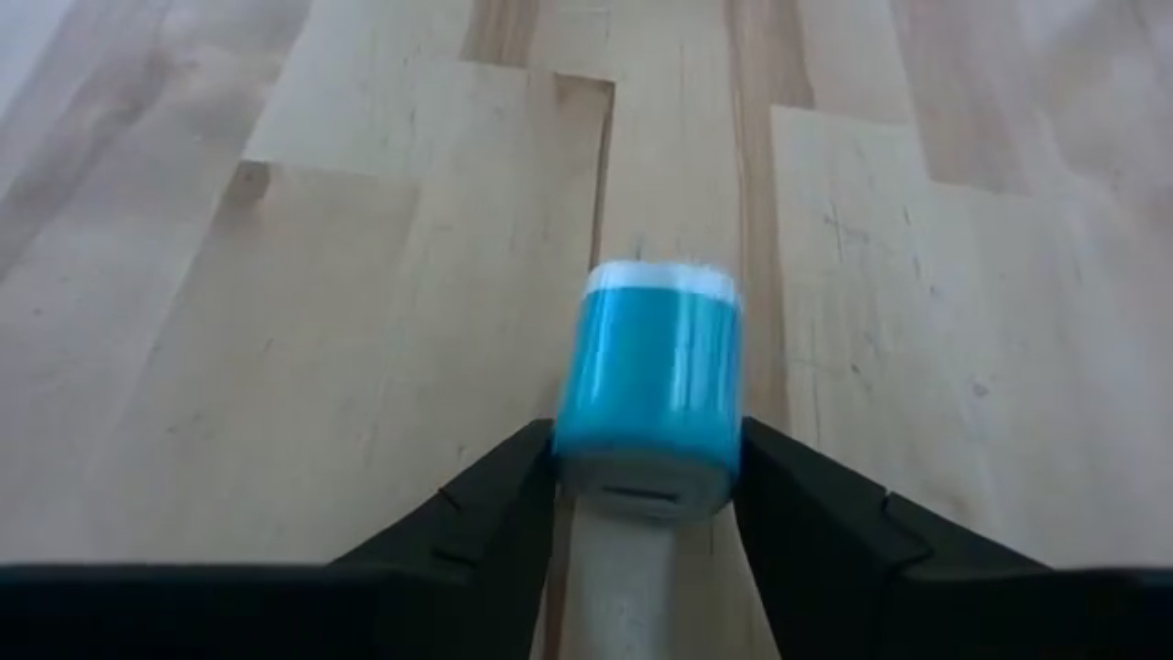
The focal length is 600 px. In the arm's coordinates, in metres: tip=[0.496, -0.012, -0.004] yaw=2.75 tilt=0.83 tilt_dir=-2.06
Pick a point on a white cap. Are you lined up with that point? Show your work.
White cap: pixel (662, 279)
Going straight down, the gripper lands at: (646, 439)
Gap right in the picture ≈ -0.001 m
Gap up in the picture ≈ 0.020 m
Picture right, in the arm's axes = (cos(yaw), sin(yaw)) = (cos(2.75), sin(2.75)) = (-0.924, 0.382)
Picture up, in the arm's axes = (-sin(yaw), cos(yaw)) = (-0.382, -0.924)
Move = gap right × picture right + gap up × picture up = -0.001 × (-0.924, 0.382) + 0.020 × (-0.382, -0.924) = (-0.007, -0.019) m
Goal = tip + move = (0.496, -0.012) + (-0.007, -0.019) = (0.489, -0.031) m
Length of the move = √((-0.007)² + (-0.019)²) = 0.02025 m
Lined up (within 0.02 m)? 0.02025 ≥ 0.02, so no
